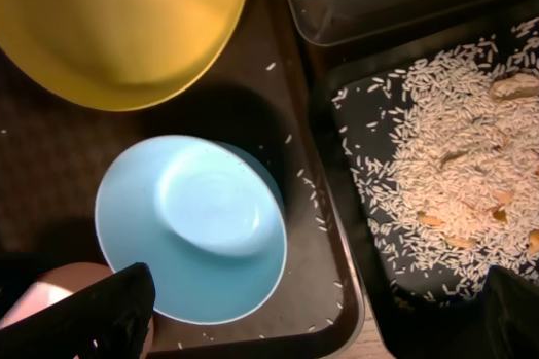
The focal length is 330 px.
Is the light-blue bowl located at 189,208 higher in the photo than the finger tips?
Yes.
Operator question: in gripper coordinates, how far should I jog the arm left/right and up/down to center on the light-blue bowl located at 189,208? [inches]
Left by 3.6 in, then down by 2.1 in.
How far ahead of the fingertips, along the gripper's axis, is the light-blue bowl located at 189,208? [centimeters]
Roughly 13.7 cm.
